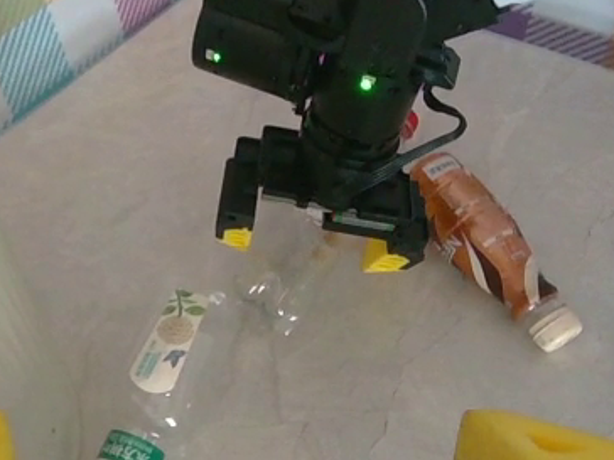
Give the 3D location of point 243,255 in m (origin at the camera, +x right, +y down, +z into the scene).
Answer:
(-0.053, 0.021, 0.552)

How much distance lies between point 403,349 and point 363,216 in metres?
0.125

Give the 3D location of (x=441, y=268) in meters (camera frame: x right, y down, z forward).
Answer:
(0.104, 0.030, 0.542)

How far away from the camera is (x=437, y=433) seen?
18.08 inches

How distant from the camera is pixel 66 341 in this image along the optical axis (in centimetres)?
50.0

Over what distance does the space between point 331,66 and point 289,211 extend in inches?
9.36

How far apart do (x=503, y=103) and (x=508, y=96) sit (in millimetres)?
13

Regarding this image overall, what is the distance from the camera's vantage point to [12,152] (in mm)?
634

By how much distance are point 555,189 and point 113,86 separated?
1.474 feet

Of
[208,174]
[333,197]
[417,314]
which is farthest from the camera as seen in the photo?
[208,174]

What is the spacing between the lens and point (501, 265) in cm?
49.4

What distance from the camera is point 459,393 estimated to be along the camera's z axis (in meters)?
0.477

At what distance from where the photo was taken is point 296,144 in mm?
442

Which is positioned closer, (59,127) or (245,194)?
(245,194)

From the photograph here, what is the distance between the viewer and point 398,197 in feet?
1.438

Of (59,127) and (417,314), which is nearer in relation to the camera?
(417,314)

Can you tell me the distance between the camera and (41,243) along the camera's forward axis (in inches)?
22.11

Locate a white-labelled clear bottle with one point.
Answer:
(167, 347)
